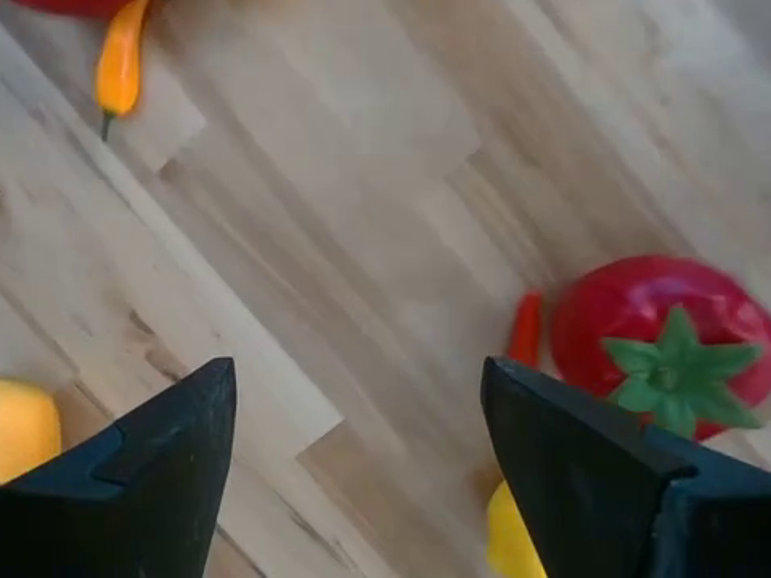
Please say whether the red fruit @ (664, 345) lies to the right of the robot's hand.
yes

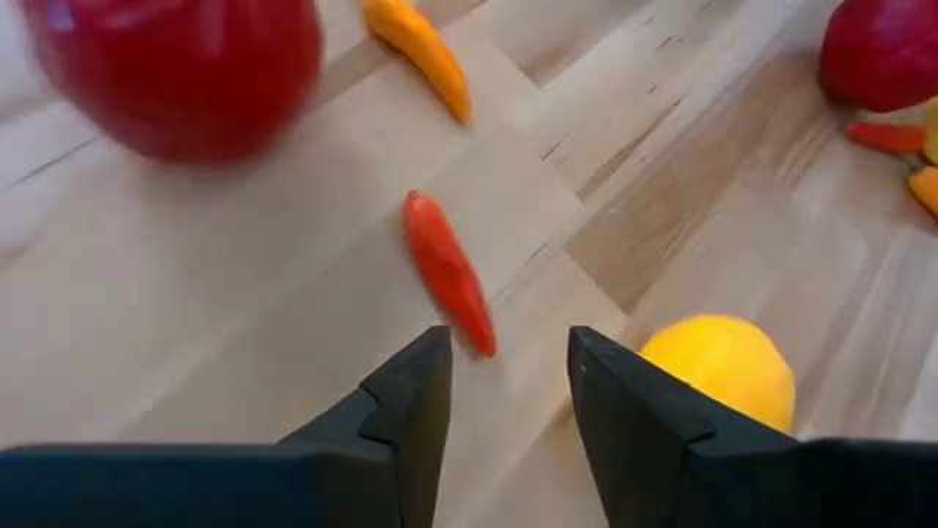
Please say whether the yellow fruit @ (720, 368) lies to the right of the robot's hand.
yes

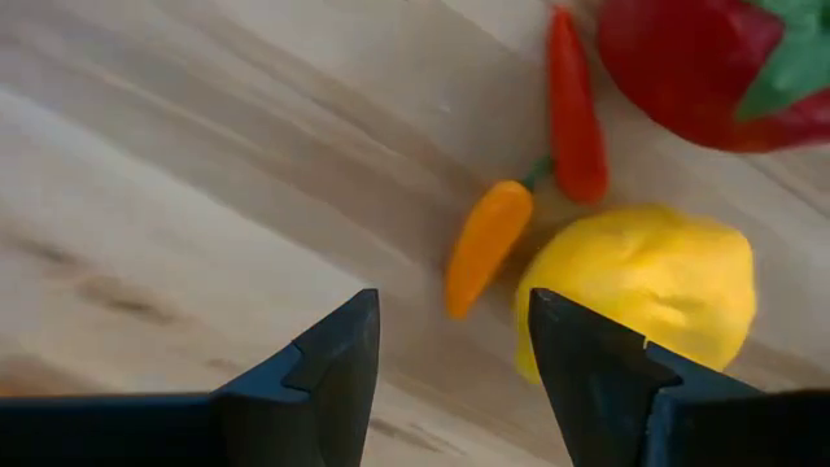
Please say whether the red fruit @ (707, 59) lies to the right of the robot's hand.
yes

